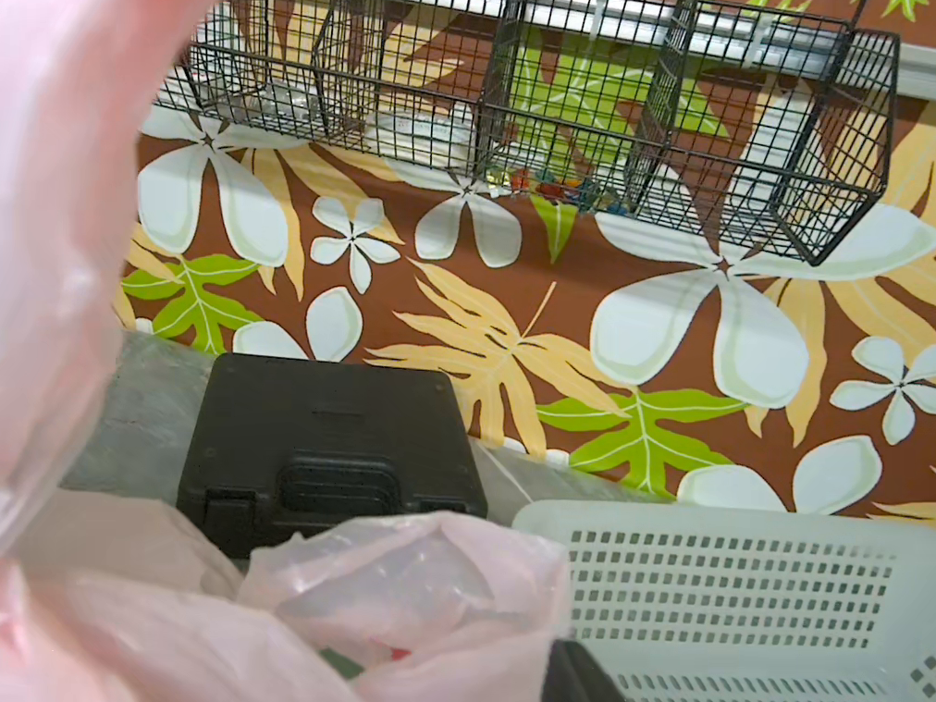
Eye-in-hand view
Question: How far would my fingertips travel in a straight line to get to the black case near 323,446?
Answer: Roughly 407 millimetres.

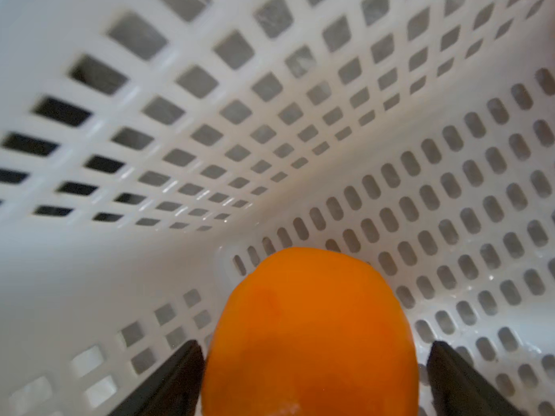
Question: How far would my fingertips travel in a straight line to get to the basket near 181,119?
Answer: Roughly 83 millimetres.

